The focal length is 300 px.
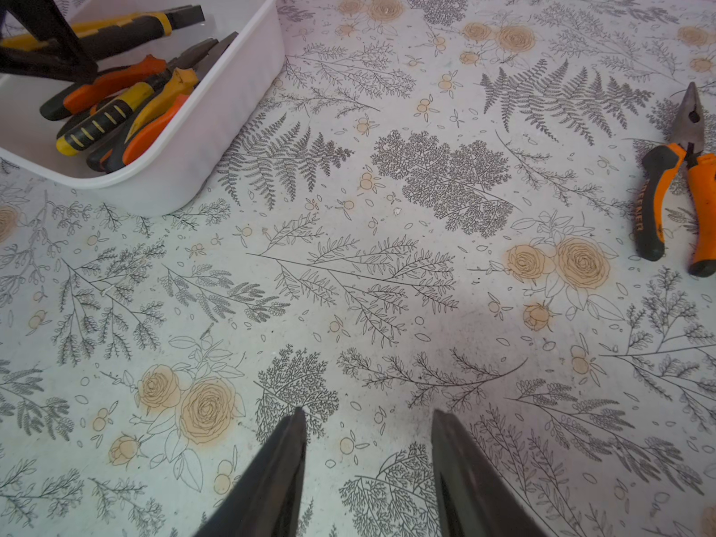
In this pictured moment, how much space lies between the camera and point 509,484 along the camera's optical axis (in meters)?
0.182

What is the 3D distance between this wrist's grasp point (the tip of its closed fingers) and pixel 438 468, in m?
0.023

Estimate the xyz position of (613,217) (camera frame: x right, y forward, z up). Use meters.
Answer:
(0.204, 0.235, 0.038)

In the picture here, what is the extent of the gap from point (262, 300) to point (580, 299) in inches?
9.25

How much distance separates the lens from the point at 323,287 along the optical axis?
0.234 m

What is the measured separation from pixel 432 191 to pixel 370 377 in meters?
0.149

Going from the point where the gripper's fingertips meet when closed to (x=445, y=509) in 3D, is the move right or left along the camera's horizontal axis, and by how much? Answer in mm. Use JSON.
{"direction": "right", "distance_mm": 22}

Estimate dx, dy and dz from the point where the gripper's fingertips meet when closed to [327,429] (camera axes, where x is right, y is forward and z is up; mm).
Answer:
(-22, 104, -49)

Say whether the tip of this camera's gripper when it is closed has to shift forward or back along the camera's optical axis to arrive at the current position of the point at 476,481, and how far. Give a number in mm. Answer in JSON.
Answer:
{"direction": "back", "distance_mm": 27}

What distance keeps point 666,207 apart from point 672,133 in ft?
0.210

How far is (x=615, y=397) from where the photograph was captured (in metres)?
0.193

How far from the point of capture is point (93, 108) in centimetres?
25.3

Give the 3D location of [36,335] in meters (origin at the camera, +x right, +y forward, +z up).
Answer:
(-0.246, 0.239, -0.048)

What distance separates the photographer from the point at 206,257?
0.820 ft

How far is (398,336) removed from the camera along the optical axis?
217 mm

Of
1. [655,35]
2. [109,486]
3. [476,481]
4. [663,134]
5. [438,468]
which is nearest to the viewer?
[476,481]

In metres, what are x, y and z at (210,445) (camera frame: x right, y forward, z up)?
(-0.096, 0.203, -0.108)

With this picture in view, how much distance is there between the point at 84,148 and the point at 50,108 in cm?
3.4

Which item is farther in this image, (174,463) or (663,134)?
(663,134)

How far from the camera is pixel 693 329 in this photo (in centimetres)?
20.3

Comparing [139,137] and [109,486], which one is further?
[139,137]

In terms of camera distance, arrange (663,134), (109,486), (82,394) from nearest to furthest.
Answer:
(109,486)
(82,394)
(663,134)

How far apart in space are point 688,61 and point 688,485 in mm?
351

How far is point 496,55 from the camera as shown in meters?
0.303

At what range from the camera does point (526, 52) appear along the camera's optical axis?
302 mm

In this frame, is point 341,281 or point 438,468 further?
point 341,281

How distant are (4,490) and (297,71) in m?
0.382
